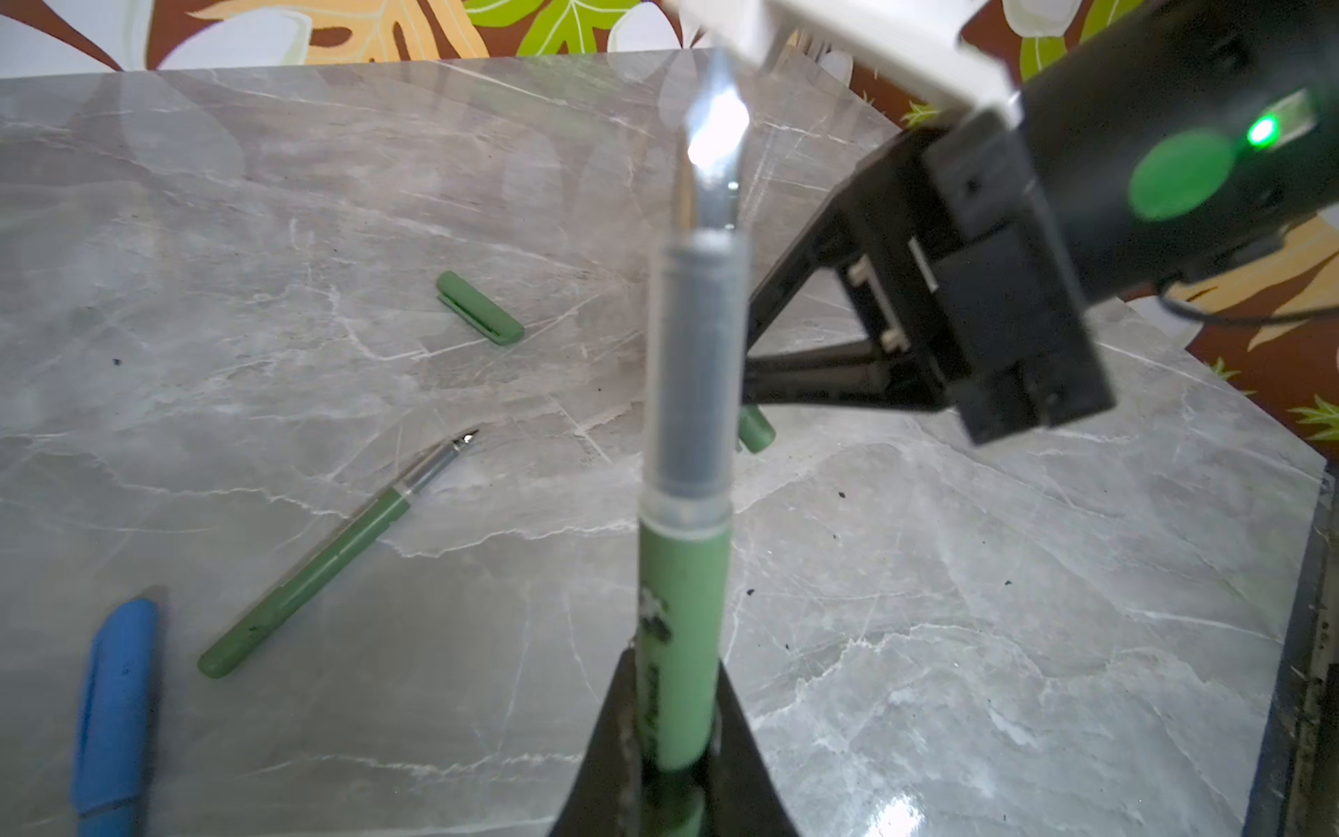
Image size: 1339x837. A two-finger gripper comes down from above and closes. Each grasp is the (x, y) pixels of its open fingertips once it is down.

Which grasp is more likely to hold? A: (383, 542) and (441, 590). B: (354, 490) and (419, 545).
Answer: B

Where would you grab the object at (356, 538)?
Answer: [[342, 508], [398, 557]]

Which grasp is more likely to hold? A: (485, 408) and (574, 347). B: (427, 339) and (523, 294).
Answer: B

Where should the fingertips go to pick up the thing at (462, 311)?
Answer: [[451, 333], [501, 298]]

